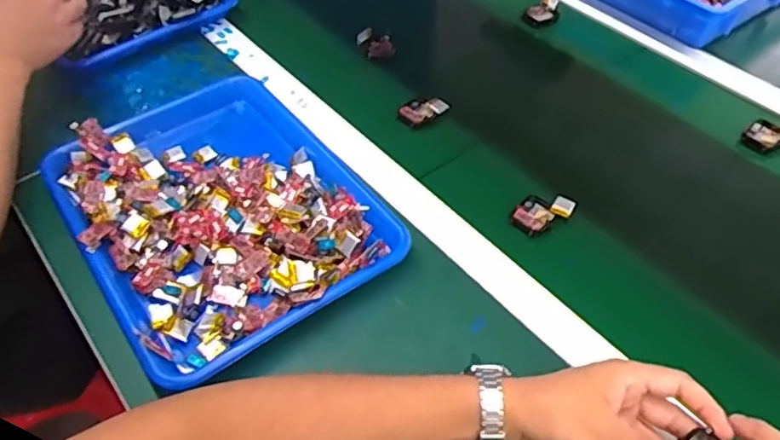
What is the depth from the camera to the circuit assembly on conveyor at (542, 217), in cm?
62.4
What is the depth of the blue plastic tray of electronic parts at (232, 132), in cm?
62.6
